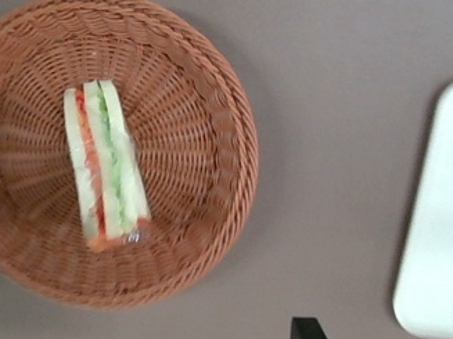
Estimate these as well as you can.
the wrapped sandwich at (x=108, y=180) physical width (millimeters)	50
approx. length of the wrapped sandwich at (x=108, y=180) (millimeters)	147
